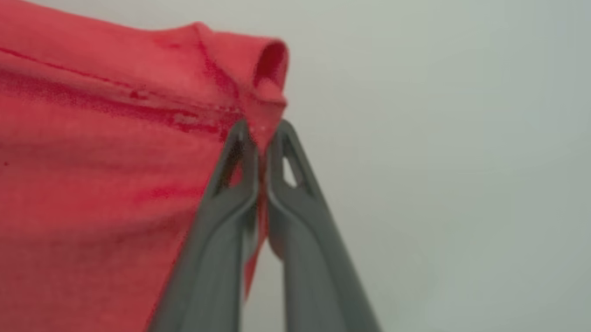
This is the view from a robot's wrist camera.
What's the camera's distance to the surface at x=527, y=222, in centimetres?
About 32.9 centimetres.
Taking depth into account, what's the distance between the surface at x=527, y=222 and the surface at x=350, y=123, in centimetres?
About 15.4 centimetres.
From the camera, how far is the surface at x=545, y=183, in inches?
About 12.2 inches.
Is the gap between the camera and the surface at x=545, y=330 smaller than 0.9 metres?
Yes.
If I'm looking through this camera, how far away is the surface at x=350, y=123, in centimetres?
About 28.6 centimetres.
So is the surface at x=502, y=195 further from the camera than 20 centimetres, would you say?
Yes.
